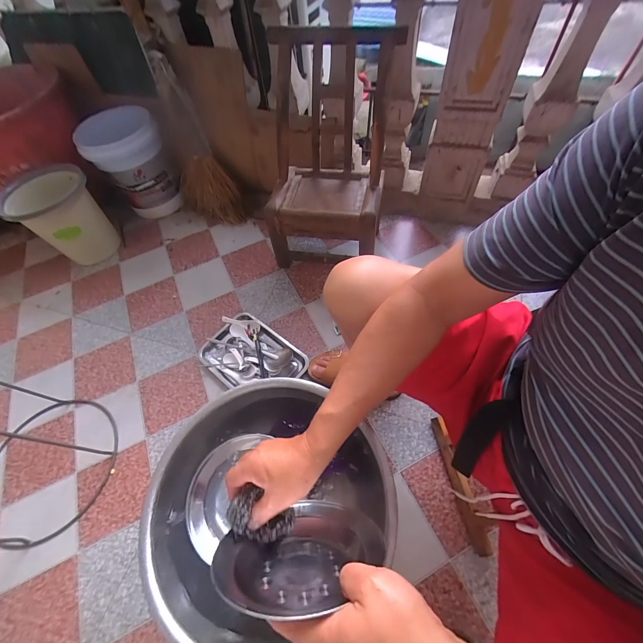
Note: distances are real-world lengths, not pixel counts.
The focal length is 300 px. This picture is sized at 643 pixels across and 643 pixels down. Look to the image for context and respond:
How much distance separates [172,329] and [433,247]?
3.115 ft

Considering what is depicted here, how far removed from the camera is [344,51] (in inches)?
31.65

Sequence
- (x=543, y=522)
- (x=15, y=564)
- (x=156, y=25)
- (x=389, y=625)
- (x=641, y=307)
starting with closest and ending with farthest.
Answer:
(x=641, y=307) → (x=389, y=625) → (x=543, y=522) → (x=15, y=564) → (x=156, y=25)

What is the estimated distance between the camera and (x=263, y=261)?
44.96 inches

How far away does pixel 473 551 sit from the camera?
647mm

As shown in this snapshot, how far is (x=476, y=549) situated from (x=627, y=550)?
508 mm

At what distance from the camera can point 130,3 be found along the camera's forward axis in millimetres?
1014

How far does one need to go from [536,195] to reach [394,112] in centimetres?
87.3

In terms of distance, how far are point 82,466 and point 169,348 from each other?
0.373m

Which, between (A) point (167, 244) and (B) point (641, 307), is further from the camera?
(A) point (167, 244)

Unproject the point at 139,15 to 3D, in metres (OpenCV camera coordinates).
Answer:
(-0.627, -1.054, 1.041)

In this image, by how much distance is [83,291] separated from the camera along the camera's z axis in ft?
3.707

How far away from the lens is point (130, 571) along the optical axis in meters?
0.677

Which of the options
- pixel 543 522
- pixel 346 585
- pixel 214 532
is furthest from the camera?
pixel 214 532

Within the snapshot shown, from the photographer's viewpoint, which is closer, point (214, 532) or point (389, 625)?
point (389, 625)

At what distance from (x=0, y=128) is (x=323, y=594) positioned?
5.418 ft

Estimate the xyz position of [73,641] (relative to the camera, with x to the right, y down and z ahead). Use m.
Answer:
(-0.508, 0.657, 0.619)

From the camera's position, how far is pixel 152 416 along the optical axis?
862 millimetres

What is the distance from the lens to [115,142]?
1.110 meters

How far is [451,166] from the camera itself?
0.992 m

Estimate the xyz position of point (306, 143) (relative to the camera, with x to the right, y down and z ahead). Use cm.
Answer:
(-5.3, -60.7, 103.2)

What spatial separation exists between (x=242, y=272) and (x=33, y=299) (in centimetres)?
81.7

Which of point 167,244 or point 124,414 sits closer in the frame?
point 124,414
